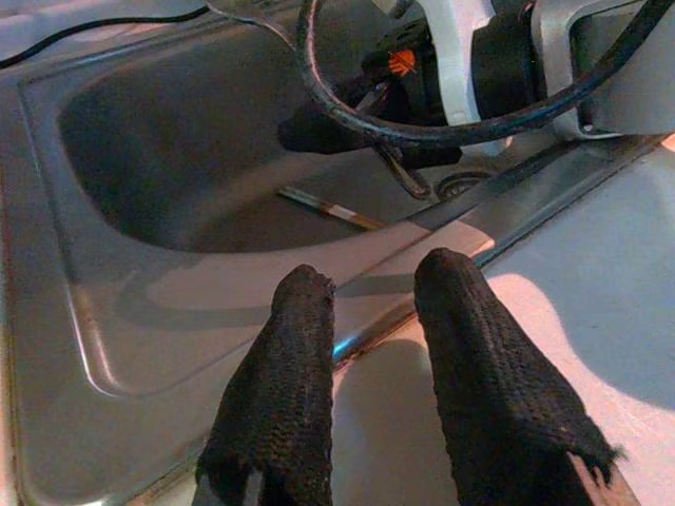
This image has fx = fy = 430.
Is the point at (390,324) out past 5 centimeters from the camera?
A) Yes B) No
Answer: A)
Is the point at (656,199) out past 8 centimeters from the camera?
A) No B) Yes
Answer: B)
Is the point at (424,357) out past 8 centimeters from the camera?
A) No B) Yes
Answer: B)
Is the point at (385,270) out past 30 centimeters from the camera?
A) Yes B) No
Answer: B)
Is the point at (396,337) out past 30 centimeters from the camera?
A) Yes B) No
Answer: B)
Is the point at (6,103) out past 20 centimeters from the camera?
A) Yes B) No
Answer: A)
